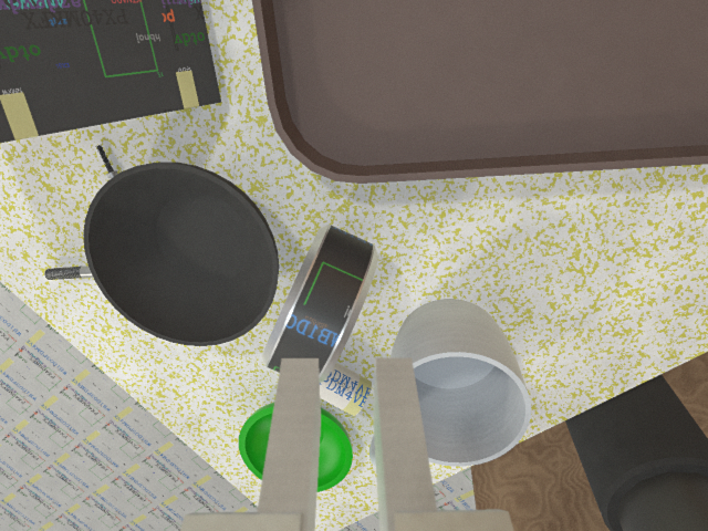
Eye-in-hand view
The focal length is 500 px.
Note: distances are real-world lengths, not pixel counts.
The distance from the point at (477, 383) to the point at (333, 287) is 14.7 cm.
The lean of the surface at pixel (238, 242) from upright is 90°.
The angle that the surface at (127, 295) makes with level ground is 70°.
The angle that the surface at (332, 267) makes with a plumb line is 33°.
